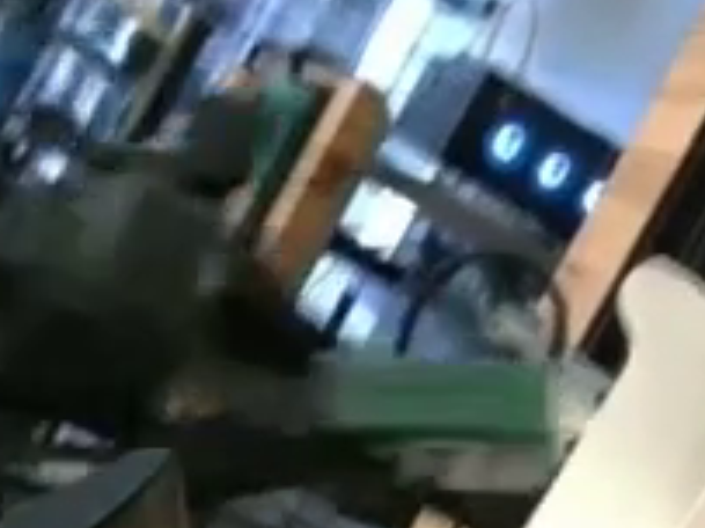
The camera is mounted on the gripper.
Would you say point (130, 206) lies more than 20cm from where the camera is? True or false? true
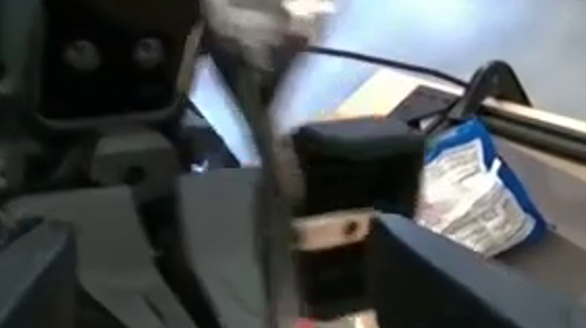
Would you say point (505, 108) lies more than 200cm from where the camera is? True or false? false
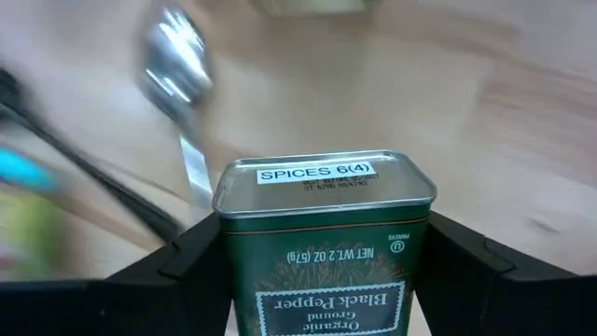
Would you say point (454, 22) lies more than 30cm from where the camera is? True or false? false
